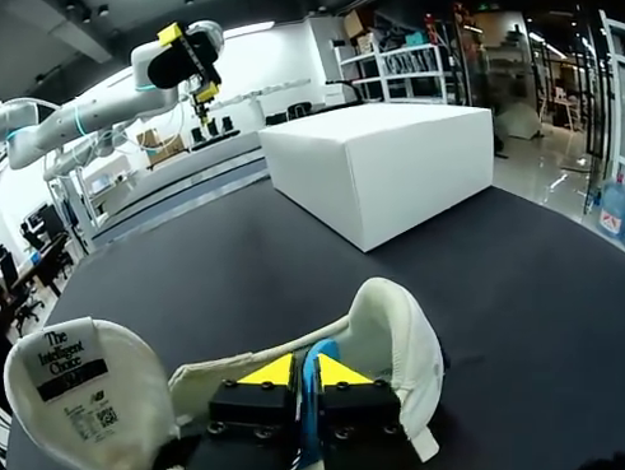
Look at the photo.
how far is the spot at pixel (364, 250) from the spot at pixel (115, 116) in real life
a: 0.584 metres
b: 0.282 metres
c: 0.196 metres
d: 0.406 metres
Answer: a
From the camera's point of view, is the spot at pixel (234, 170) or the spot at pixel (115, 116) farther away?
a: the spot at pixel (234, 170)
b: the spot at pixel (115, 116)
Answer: a
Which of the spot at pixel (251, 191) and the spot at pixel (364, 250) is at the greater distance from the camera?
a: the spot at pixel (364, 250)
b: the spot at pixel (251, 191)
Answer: b
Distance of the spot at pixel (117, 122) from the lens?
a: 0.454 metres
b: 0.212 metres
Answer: a
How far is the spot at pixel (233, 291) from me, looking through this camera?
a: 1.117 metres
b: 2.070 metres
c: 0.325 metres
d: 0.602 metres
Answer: c
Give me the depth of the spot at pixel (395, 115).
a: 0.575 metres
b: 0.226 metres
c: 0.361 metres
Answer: c
